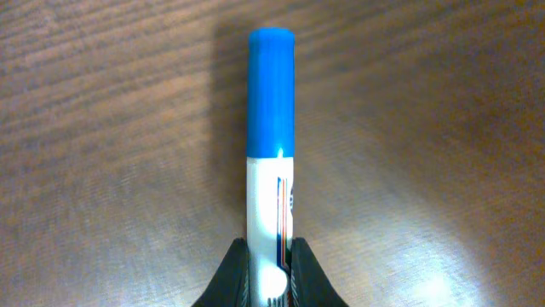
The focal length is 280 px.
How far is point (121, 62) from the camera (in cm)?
9.5
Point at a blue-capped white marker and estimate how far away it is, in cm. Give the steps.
Pixel: (271, 67)
Endpoints: (247, 167), (293, 167)
Size in the image = 293 - 247 = 46 px
Real size ~ 1.4 cm
Depth = focal length * real size / size in the image = 280 * 1.4 / 46 = 8.5 cm
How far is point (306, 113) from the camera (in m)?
0.101
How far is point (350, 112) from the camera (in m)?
0.102
